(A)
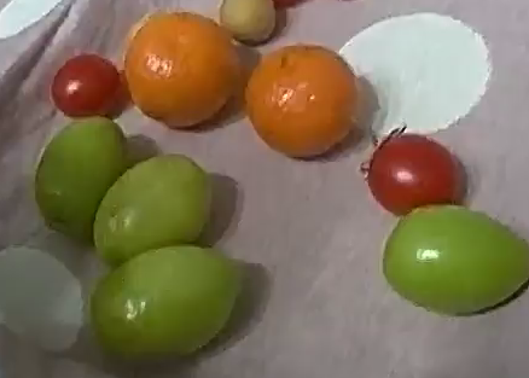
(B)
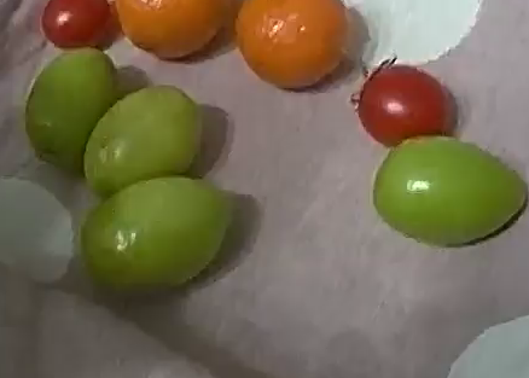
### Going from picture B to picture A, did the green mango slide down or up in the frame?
Down

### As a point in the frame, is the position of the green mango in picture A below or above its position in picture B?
Below

